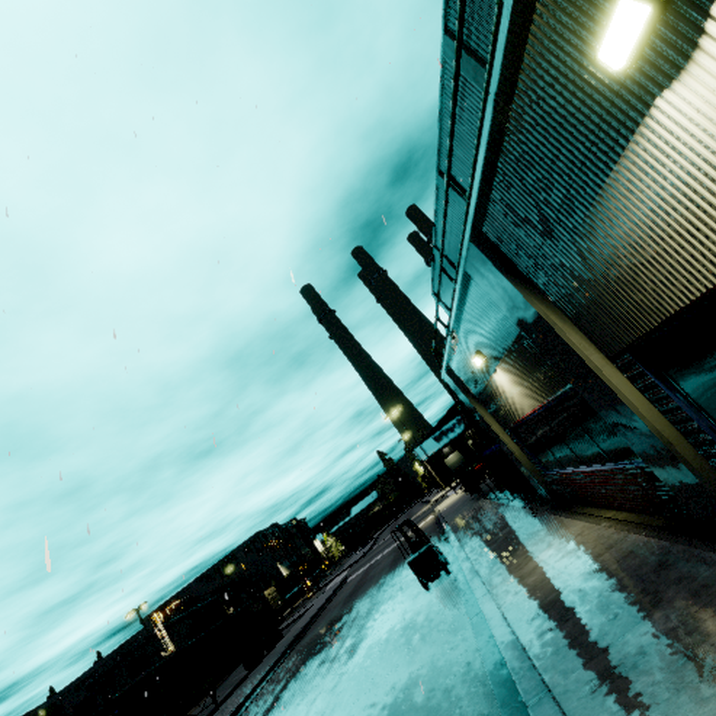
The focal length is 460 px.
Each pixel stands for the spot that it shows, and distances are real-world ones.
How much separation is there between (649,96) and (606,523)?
853 cm

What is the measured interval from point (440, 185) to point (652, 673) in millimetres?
24898

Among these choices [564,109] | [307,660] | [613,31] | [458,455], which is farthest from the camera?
[458,455]

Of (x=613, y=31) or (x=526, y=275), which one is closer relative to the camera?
(x=613, y=31)

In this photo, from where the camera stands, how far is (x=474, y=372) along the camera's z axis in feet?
40.3

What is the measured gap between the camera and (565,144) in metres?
4.25

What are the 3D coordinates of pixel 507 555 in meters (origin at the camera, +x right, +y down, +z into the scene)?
(3.78, 5.02, 11.65)

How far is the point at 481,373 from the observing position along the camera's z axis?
11.7 m

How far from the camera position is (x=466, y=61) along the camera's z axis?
17.6 meters

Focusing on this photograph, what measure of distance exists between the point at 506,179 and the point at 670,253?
2.02m

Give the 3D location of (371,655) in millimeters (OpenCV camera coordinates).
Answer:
(372, 8558, 12990)

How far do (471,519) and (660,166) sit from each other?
20892 mm

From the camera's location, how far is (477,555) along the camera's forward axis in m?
14.0

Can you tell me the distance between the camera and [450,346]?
1177cm

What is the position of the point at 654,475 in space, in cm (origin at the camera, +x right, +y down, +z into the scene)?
(444, 178, 701)

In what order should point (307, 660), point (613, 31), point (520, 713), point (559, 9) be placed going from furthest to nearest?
1. point (307, 660)
2. point (520, 713)
3. point (559, 9)
4. point (613, 31)

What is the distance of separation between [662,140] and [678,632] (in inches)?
180

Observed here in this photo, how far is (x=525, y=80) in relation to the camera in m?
4.18

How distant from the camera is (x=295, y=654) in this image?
23.4 meters

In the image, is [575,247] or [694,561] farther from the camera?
[694,561]

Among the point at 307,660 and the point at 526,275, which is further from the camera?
the point at 307,660

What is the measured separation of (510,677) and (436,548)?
36.8ft

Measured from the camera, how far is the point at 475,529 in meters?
18.6
